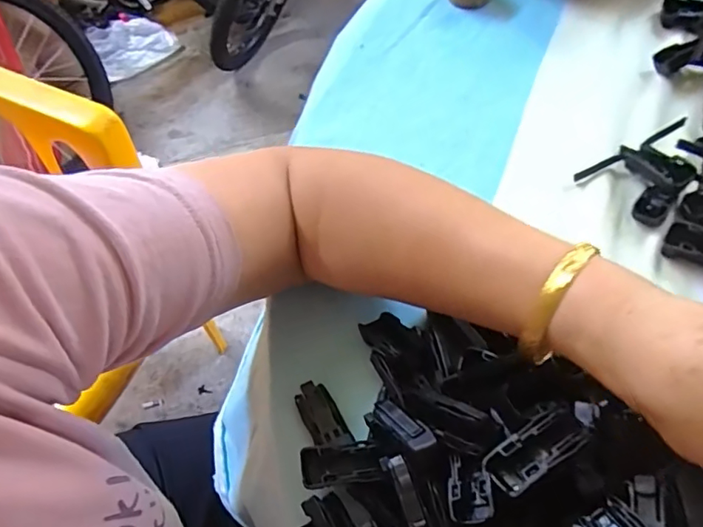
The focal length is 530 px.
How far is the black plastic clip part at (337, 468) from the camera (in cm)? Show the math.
Edge pixels: (301, 470), (379, 459)
Actual size ≈ 4.0 cm
Size in pixels = √((379 − 301)² + (470 − 459)²) = 79 px
Distance from the camera = focal length × actual size / size in pixels = 530 × 4.0 / 79 = 26.8 cm
